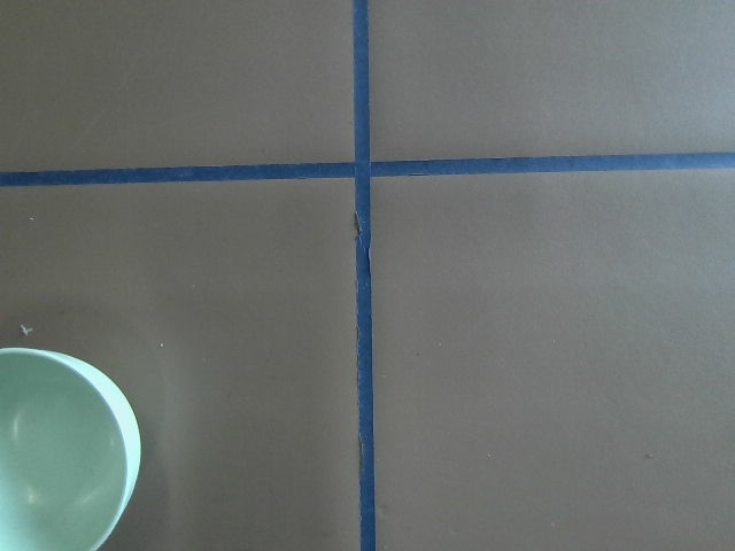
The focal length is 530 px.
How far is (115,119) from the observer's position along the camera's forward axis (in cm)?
36.1

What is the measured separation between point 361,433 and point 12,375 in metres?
0.227

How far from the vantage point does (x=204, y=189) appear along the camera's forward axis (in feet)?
1.178

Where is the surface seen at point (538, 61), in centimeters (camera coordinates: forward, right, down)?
(35.0, 11.2, -14.0)

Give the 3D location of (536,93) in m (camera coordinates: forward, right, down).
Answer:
(0.350, 0.111, -0.119)

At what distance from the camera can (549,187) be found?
35.1 centimetres

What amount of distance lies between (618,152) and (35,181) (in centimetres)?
39.4

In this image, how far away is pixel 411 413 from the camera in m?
0.356

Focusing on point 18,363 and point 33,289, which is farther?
point 33,289

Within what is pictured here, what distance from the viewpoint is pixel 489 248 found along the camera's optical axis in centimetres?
35.3

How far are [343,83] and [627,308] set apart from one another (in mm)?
240

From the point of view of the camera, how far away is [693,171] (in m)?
0.347

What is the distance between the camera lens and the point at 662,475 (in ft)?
1.148

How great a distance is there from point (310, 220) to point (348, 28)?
131mm

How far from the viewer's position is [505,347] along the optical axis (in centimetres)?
35.3

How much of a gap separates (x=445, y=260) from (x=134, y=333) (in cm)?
21.7

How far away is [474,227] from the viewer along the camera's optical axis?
353 millimetres

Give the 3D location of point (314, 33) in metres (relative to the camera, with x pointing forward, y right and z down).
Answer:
(0.355, -0.037, -0.161)

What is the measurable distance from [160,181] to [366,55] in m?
0.163

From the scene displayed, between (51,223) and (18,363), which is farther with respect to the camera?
(51,223)
